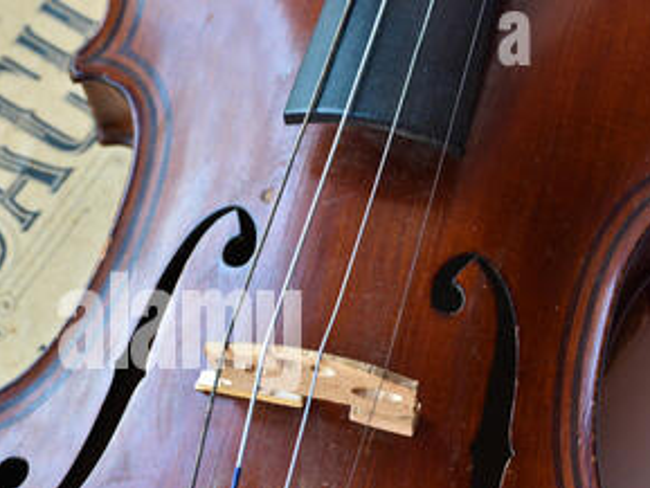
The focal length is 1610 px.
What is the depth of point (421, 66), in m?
0.316
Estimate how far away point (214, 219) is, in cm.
32.0
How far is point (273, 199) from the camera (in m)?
0.317
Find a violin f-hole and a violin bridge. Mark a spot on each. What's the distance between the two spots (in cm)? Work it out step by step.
Violin f-hole: at (495, 464), depth ≈ 30.3 cm
Violin bridge: at (331, 383), depth ≈ 29.5 cm
Offset in the image plane ≈ 3.5 cm
Depth offset = 30.3 - 29.5 = 0.8 cm
Straight-line distance = √(offset in the image plane² + depth offset²) = √(3.5² + 0.8²) = 3.6 cm
